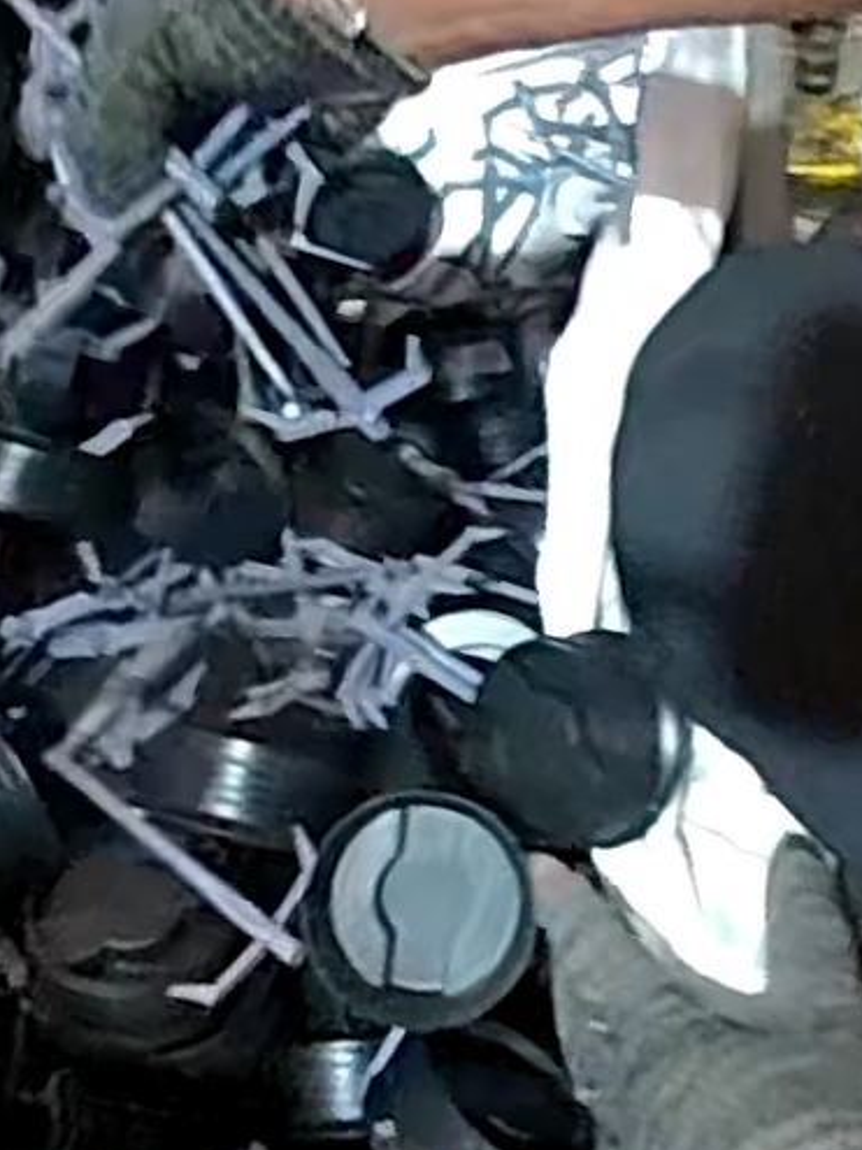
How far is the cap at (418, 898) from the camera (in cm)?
50.8
